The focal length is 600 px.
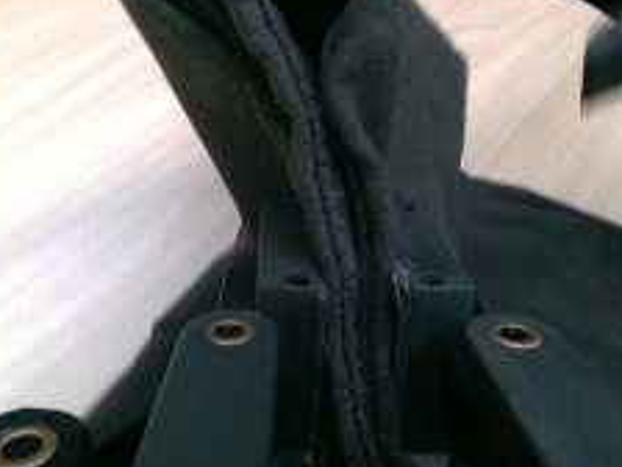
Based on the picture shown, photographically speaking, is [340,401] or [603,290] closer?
[340,401]

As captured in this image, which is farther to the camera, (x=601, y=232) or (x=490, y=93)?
(x=490, y=93)

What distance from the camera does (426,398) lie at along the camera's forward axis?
8.2 cm

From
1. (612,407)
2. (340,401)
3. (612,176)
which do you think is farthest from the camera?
(612,176)

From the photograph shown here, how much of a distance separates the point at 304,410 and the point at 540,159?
0.27 metres

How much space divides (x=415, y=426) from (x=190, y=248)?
0.521 feet

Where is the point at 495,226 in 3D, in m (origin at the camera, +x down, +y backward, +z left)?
(-0.003, -0.273, -0.082)

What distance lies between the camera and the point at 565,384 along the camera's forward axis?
65mm

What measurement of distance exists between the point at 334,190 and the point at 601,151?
0.960ft

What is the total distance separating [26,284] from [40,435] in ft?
0.52

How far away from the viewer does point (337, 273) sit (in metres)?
0.09

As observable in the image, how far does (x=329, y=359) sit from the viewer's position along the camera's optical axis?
0.08 meters

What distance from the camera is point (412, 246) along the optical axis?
90mm

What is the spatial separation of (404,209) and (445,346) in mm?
29

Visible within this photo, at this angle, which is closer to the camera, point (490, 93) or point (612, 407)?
point (612, 407)

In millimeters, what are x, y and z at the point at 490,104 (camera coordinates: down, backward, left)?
(-72, -334, -99)

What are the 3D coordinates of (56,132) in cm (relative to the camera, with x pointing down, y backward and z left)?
(-4.2, -24.4, 10.5)

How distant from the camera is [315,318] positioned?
0.265ft

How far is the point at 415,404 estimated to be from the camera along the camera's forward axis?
8.2 centimetres

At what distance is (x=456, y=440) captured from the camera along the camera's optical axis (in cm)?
7.6

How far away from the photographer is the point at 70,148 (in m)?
0.24

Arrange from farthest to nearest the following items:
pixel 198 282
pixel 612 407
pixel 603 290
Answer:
1. pixel 603 290
2. pixel 198 282
3. pixel 612 407
